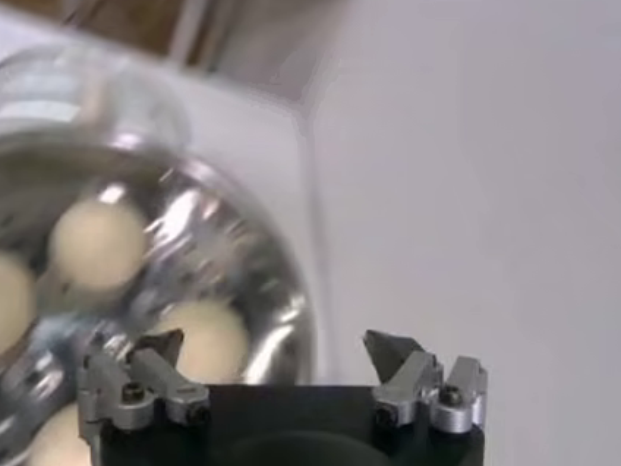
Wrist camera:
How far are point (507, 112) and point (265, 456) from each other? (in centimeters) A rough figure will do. 42
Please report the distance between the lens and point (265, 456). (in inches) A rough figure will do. 5
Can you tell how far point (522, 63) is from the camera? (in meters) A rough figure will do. 0.46
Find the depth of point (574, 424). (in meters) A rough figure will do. 0.34
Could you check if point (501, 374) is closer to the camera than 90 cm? yes
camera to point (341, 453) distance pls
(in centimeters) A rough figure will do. 13
